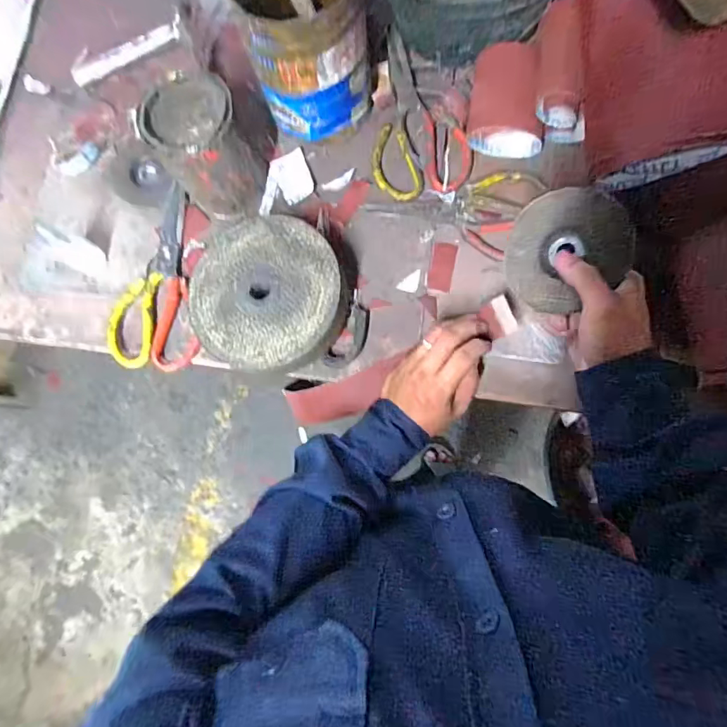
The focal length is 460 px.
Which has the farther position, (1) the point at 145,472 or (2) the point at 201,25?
(1) the point at 145,472

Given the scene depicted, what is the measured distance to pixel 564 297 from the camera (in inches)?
15.13

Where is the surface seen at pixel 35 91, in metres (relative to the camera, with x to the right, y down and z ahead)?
(-0.431, -0.357, 0.610)

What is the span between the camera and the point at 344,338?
52.7 cm

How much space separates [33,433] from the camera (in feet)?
5.243

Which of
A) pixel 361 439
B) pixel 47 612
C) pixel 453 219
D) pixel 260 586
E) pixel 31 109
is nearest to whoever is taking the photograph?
pixel 260 586

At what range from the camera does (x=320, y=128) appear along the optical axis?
20.70 inches

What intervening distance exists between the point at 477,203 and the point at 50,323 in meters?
0.524

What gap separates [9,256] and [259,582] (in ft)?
1.714

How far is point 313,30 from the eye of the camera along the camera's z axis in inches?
16.49

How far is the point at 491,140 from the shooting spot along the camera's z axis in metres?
0.531

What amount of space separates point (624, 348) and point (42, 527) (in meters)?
1.717

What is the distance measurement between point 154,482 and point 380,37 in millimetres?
1371

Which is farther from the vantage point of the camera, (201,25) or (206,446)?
(206,446)

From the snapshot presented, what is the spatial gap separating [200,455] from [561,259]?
1.333 meters

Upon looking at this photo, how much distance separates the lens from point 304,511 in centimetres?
39.0

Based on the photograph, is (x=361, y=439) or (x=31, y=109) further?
(x=31, y=109)

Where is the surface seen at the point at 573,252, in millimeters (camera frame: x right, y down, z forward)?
(173, -91, 382)

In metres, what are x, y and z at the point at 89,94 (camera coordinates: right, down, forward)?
(-0.362, -0.355, 0.614)

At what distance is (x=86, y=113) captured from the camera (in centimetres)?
60.6

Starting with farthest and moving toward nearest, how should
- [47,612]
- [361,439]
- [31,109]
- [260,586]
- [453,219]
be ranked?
[47,612]
[31,109]
[453,219]
[361,439]
[260,586]

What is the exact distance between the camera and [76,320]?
21.81 inches

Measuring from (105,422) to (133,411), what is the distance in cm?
11.2
